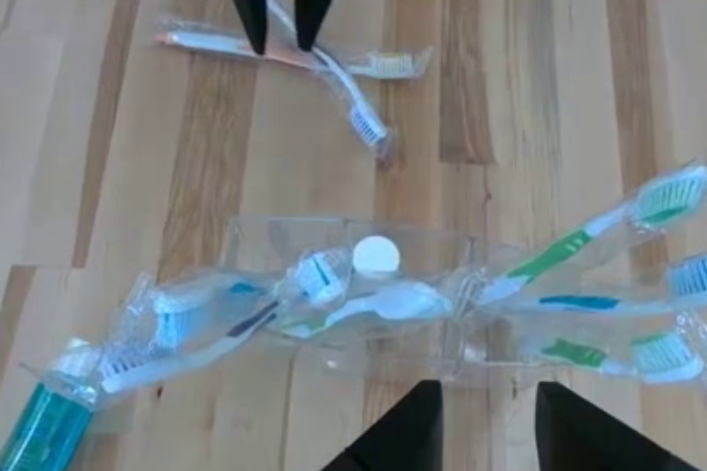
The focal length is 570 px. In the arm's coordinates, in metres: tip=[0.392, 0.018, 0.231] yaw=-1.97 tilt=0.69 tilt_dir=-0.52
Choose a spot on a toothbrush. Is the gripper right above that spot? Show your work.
Toothbrush: pixel (671, 196)
Going straight down, the gripper lands at: (415, 465)
Offset right in the image ≈ 0.081 m
Offset up in the image ≈ 0.084 m
Image right, in the arm's axes = (cos(yaw), sin(yaw)) = (cos(-1.97), sin(-1.97)) = (-0.389, -0.921)
Image up, in the arm's axes = (-sin(yaw), cos(yaw)) = (0.921, -0.389)
Move = offset right * image right + offset up * image up = 0.081 * (-0.389, -0.921) + 0.084 * (0.921, -0.389) = (0.046, -0.107) m
New position = tip + move = (0.392, 0.018) + (0.046, -0.107) = (0.438, -0.089) m
Length of the move = sqrt(0.046^2 + (-0.107)^2) = 0.116 m
Lined up (within 0.02 m)? 0.116 >= 0.02, so no
